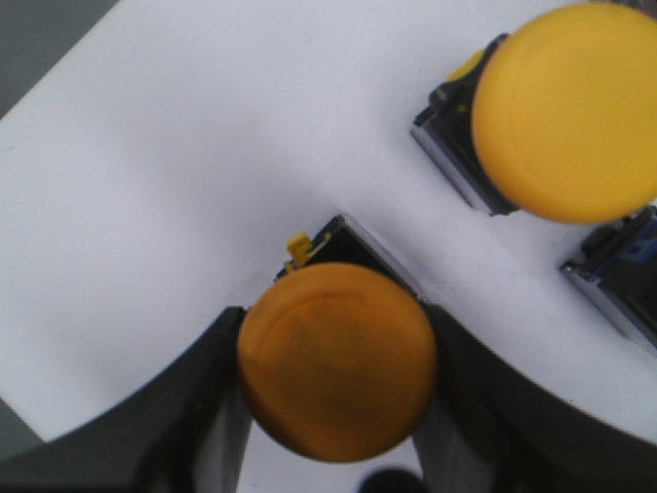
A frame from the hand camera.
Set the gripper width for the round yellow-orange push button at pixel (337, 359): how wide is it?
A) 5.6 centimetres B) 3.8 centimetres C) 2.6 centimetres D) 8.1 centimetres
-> B
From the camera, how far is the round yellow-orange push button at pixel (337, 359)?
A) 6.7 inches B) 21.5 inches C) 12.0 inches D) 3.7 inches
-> D
